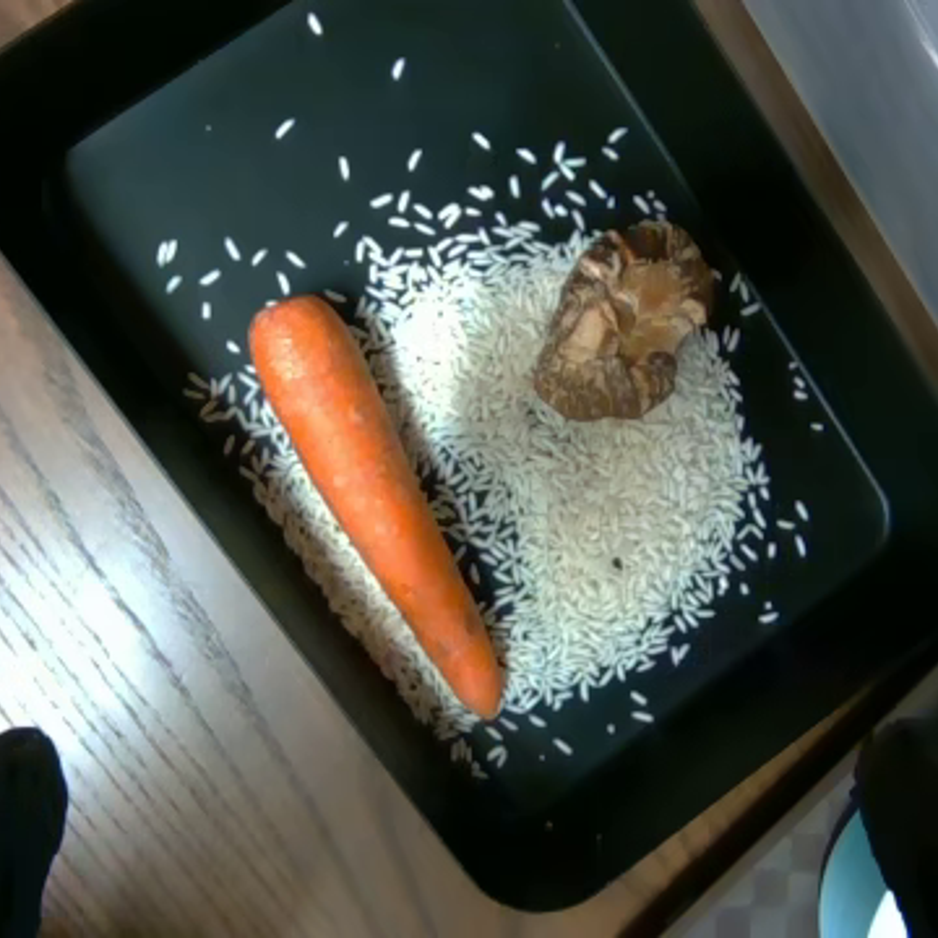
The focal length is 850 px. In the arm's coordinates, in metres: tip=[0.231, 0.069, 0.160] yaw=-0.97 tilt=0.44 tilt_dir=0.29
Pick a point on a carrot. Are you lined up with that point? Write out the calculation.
Carrot: pixel (311, 366)
Spot straight below the gripper: (387, 569)
Gap right in the picture ≈ -0.021 m
Gap up in the picture ≈ 0.056 m
Picture right, in the arm's axes = (cos(yaw), sin(yaw)) = (cos(-0.97), sin(-0.97)) = (0.565, -0.825)
Picture up, in the arm's axes = (-sin(yaw), cos(yaw)) = (0.825, 0.565)
Move = gap right × picture right + gap up × picture up = -0.021 × (0.565, -0.825) + 0.056 × (0.825, 0.565) = (0.034, 0.049) m
New position = tip + move = (0.231, 0.069) + (0.034, 0.049) = (0.265, 0.118) m
Distance to move = √(0.034² + 0.049²) = 0.060 m
Lined up (within 0.02 m)? 0.060 ≥ 0.02, so no
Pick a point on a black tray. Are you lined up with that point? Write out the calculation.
Black tray: pixel (108, 160)
Spot straight below the gripper: (387, 569)
Gap right in the picture ≈ -0.081 m
Gap up in the picture ≈ 0.116 m
Picture right, in the arm's axes = (cos(yaw), sin(yaw)) = (cos(-0.97), sin(-0.97)) = (0.565, -0.825)
Picture up, in the arm's axes = (-sin(yaw), cos(yaw)) = (0.825, 0.565)
Move = gap right × picture right + gap up × picture up = -0.081 × (0.565, -0.825) + 0.116 × (0.825, 0.565) = (0.050, 0.132) m
New position = tip + move = (0.231, 0.069) + (0.050, 0.132) = (0.281, 0.201) m
Distance to move = √(0.050² + 0.132²) = 0.141 m
Lined up (within 0.02 m)? 0.141 ≥ 0.02, so no
